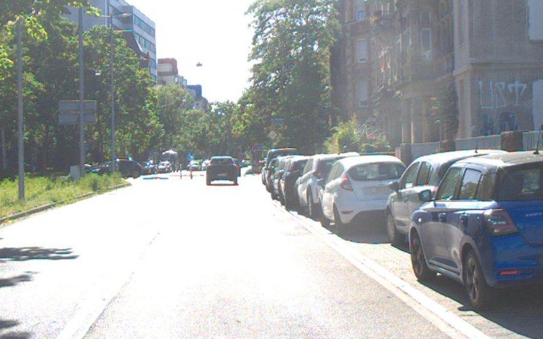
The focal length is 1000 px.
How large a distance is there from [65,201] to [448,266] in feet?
70.3

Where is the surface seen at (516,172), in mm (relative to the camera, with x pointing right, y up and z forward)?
(2431, -33, 9987)

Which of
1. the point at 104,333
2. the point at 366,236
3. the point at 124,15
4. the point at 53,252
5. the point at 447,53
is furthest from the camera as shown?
the point at 124,15

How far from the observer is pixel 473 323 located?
9.17 m

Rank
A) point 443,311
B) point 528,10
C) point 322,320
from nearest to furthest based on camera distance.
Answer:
point 322,320 < point 443,311 < point 528,10

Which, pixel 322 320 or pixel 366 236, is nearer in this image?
pixel 322 320

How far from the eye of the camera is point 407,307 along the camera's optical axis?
10.2 metres

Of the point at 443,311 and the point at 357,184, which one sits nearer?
the point at 443,311

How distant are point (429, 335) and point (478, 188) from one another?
2.34 m

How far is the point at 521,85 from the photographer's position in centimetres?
3792

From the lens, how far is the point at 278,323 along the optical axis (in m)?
9.06

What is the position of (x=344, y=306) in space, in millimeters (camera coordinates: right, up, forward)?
(734, -1323, 10140)

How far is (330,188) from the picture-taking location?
2077 centimetres

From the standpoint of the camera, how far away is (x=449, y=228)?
1117 centimetres

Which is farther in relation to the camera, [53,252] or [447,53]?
[447,53]

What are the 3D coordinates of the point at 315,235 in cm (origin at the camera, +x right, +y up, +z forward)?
(85, -120, 1919)

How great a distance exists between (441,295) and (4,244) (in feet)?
28.7

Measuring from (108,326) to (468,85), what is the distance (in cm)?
3097

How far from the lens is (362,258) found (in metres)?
15.0

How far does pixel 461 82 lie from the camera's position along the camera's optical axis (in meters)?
39.8

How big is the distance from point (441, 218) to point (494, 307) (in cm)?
156

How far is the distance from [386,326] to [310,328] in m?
0.68

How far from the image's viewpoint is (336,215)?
2016 cm
